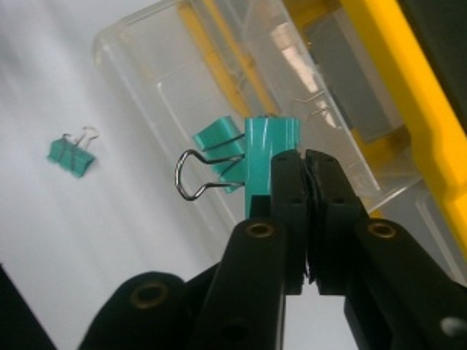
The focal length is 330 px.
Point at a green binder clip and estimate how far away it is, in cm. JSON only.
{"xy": [67, 152], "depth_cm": 37.0}
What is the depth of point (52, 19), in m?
0.381
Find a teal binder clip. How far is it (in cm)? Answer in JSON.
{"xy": [271, 136], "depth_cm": 12.2}
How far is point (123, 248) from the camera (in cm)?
39.6
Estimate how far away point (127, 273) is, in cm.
39.6
